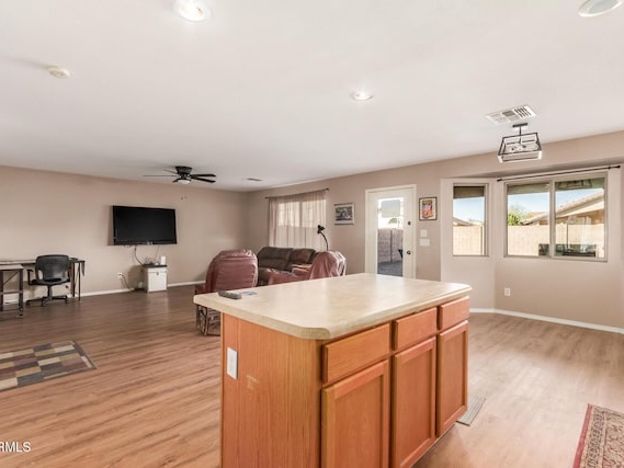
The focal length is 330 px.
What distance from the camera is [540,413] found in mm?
2438

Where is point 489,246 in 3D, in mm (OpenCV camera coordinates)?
(2811, 190, 5340)

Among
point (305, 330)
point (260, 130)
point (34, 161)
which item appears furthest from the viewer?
point (34, 161)

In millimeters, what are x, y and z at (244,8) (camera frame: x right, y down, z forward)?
(-361, -1194, 1745)

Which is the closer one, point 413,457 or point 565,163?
point 413,457

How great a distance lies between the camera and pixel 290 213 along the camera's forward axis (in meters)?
8.04

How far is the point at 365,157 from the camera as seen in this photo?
5206mm

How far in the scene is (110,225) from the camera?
706 cm

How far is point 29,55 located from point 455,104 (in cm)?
332

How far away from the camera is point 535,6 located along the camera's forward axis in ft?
5.73

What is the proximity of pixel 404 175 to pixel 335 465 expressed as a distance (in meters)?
5.20

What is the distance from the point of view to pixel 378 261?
629 cm

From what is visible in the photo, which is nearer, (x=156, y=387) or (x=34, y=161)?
(x=156, y=387)

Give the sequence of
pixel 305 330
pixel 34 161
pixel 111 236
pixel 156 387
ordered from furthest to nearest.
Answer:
pixel 111 236
pixel 34 161
pixel 156 387
pixel 305 330

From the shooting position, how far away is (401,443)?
1.68 metres

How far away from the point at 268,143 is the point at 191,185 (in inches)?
179

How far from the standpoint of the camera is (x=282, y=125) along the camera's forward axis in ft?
12.0

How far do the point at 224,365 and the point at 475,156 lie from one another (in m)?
4.85

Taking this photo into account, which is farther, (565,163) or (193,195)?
(193,195)

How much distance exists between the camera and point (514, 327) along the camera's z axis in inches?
180

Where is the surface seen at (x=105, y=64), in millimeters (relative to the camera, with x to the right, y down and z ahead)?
(-1455, -1198, 2303)

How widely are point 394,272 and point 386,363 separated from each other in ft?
15.4

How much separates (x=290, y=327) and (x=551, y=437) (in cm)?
207
